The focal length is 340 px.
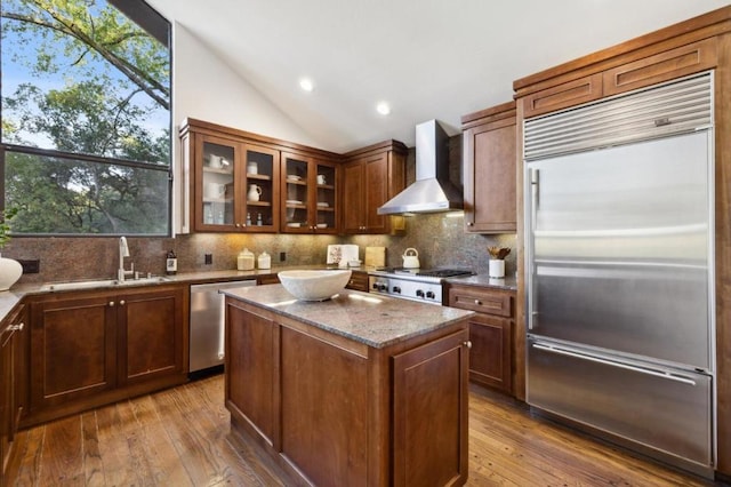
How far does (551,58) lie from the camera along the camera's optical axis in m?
2.53

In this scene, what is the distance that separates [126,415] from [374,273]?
8.01 feet

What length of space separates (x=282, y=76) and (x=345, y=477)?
149 inches

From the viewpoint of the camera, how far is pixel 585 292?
2.20 m

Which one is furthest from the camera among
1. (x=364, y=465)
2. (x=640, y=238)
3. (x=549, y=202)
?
(x=549, y=202)

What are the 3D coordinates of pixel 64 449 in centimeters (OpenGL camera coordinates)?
(-191, -131, -213)

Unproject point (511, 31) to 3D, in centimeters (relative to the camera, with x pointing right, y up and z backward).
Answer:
(107, 155, -246)

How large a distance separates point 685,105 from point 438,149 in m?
2.03

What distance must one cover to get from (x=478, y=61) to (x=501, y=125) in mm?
563

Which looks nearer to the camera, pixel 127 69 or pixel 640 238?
pixel 640 238

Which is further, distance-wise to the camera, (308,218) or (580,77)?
(308,218)

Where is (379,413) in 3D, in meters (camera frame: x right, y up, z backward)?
(0.05, -0.65, -1.28)

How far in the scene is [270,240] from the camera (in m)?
4.32

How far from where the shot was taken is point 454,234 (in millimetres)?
3795

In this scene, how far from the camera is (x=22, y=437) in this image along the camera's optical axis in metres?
2.26

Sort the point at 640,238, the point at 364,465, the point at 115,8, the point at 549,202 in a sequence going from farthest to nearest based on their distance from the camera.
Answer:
the point at 115,8 → the point at 549,202 → the point at 640,238 → the point at 364,465

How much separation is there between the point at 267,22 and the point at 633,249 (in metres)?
3.44

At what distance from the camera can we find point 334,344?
1.48 meters

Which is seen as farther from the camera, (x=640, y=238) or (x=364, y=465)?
(x=640, y=238)

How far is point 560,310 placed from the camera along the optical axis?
231 cm

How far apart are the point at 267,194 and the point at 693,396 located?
12.8 ft

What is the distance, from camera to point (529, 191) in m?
2.46

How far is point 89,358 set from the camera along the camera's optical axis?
2.60 meters
